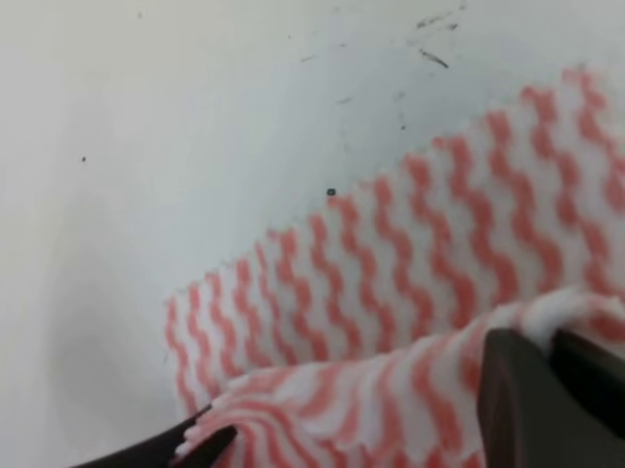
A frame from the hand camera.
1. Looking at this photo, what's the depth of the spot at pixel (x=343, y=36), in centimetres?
It's 23.6 cm away.
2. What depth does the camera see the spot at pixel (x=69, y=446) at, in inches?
The camera is 11.8 in from the spot at pixel (x=69, y=446).
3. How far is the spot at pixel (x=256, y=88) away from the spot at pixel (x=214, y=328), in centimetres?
Close to 10.6 cm.
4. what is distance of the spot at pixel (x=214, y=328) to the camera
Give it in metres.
It's about 0.252 m away.
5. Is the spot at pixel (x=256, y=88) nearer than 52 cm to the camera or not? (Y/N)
Y
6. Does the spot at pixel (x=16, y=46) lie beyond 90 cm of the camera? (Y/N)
N
